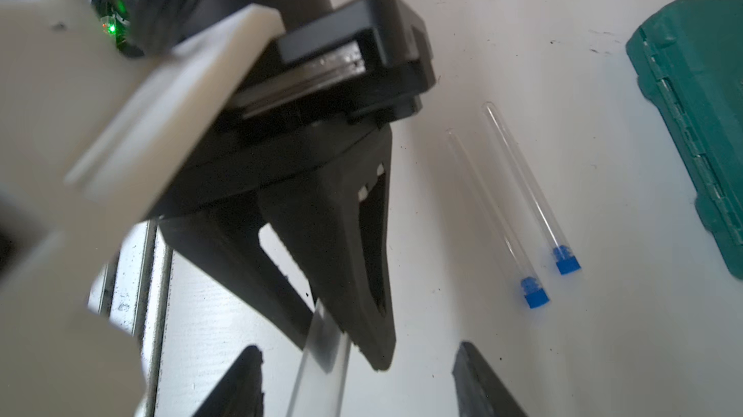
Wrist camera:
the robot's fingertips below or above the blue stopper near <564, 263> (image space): below
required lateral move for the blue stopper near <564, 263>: right
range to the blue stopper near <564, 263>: 29cm
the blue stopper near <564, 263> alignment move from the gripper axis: right by 17cm, down by 10cm
